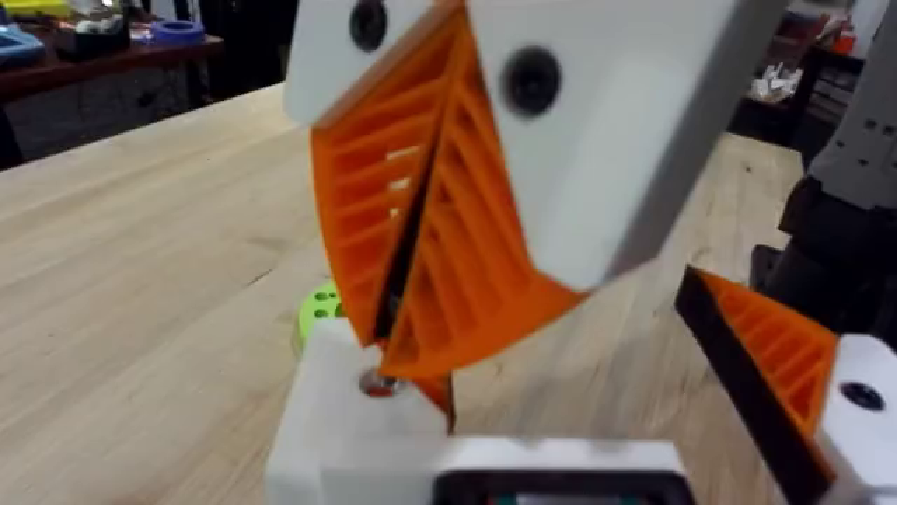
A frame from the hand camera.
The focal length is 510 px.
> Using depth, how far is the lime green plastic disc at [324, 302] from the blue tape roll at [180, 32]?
Around 131.4 centimeters, point to point.
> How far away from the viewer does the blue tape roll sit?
135.9 centimeters or so.
